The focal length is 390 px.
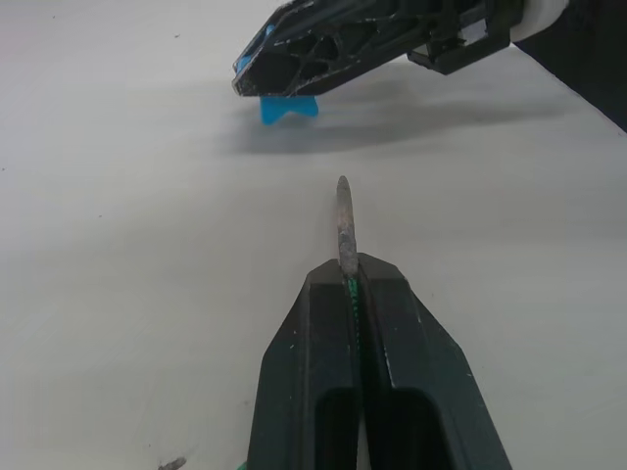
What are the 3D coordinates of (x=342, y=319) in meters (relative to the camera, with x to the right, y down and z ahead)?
(0.005, 0.015, 0.068)

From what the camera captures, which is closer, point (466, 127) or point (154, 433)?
point (154, 433)

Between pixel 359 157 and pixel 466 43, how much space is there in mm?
52

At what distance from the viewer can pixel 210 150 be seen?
0.503 ft

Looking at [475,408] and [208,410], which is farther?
[208,410]

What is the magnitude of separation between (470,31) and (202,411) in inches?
5.49

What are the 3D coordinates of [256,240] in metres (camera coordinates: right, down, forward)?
(-0.018, 0.002, 0.118)

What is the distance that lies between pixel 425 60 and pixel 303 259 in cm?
8.8

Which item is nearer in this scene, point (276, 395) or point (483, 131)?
point (276, 395)

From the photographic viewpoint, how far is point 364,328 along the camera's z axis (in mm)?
73

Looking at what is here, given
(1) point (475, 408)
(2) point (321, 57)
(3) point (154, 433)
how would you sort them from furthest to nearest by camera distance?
(2) point (321, 57) > (3) point (154, 433) > (1) point (475, 408)

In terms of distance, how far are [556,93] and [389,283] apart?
145 mm

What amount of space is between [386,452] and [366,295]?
2.7cm

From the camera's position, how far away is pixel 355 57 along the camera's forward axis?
126mm

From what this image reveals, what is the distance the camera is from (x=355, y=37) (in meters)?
0.121

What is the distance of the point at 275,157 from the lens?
147 mm

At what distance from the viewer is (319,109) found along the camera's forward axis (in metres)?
0.165

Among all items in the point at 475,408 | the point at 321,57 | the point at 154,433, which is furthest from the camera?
the point at 321,57

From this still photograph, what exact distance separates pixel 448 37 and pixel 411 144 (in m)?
0.038

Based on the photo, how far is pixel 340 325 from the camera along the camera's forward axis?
6.7 cm

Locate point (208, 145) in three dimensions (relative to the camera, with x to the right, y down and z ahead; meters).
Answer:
(-0.043, -0.036, 0.156)

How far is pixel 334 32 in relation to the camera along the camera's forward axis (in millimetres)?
119

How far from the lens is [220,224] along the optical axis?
12.4 centimetres
